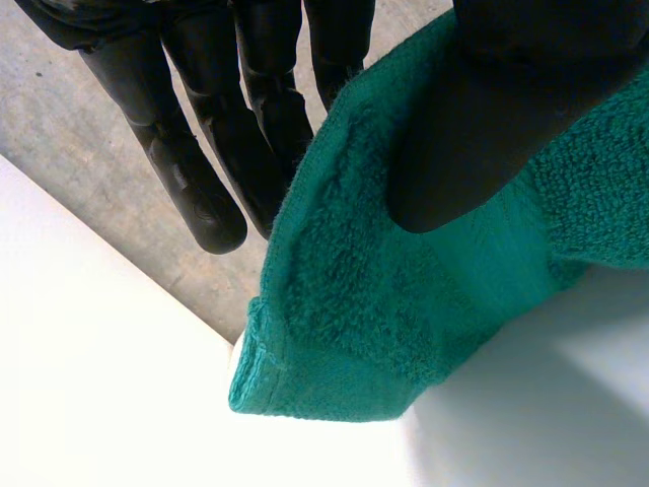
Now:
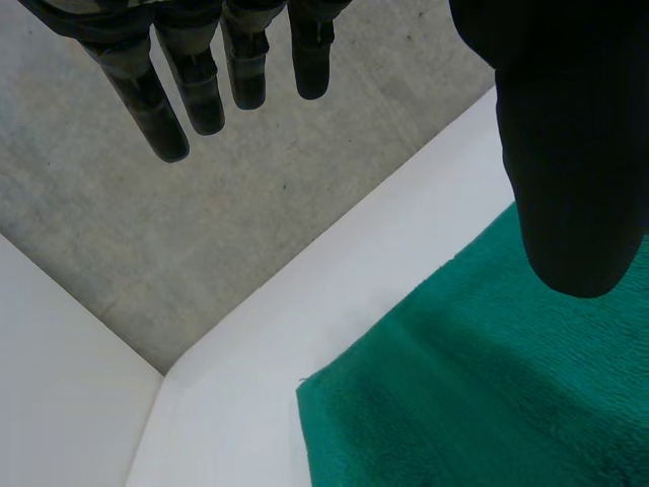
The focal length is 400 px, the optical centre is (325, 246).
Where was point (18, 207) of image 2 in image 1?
[86, 188]
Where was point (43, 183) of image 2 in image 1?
[106, 162]
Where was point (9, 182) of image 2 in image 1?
[76, 163]
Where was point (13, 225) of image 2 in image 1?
[83, 206]
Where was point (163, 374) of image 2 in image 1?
[232, 344]
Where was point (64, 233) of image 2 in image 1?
[129, 211]
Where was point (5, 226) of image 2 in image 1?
[76, 207]
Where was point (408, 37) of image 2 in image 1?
out of view
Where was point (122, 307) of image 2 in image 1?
[188, 280]
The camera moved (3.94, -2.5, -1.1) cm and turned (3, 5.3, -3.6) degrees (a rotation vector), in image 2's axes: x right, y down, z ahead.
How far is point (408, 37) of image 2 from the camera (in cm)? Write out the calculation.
In image 1: out of view, so can't triangulate
Estimated depth ≈ 63.5 cm
